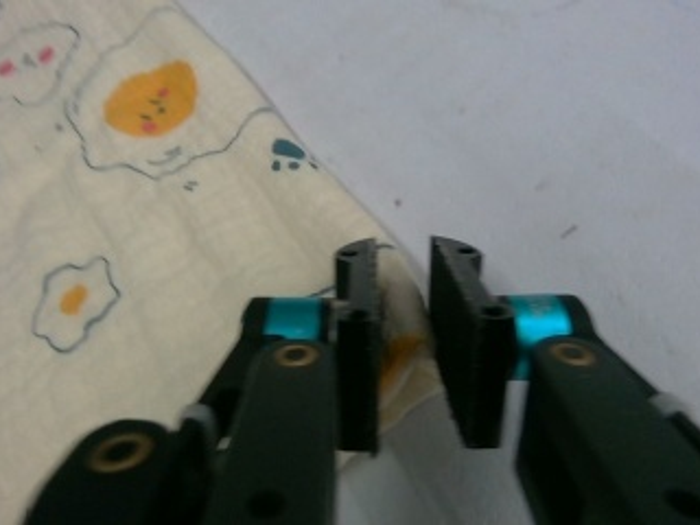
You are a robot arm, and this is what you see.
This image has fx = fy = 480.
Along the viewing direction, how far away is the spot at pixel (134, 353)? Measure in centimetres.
13.1

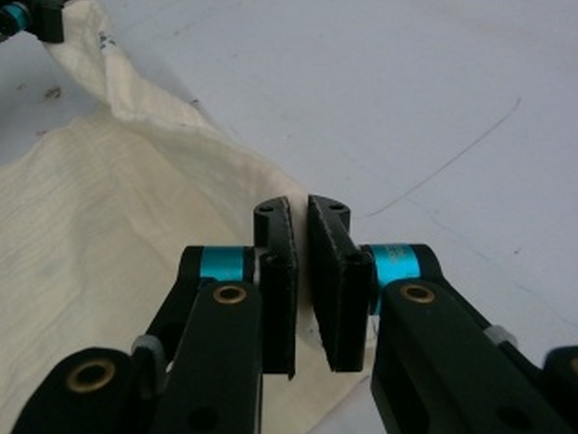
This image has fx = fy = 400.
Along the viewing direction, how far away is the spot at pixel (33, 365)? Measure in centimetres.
18.9

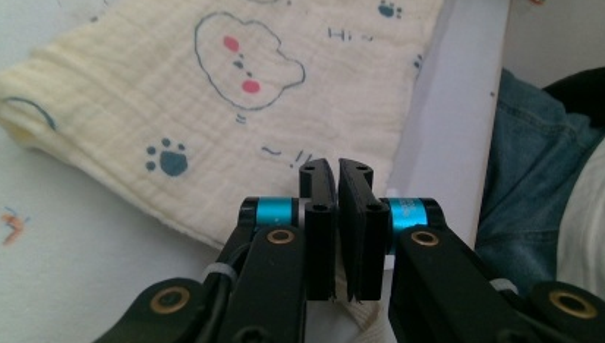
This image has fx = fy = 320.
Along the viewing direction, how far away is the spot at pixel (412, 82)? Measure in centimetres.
17.3

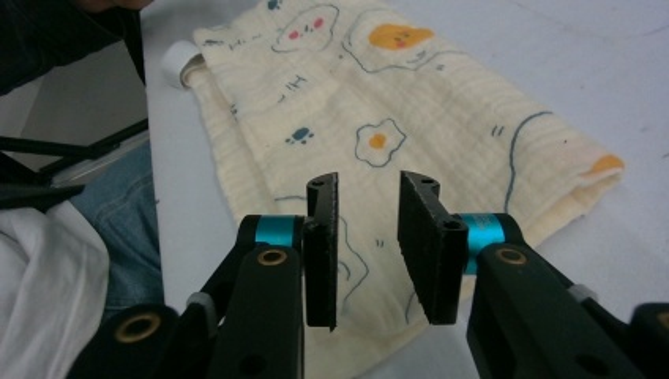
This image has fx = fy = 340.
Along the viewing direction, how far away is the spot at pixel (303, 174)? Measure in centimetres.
18.8

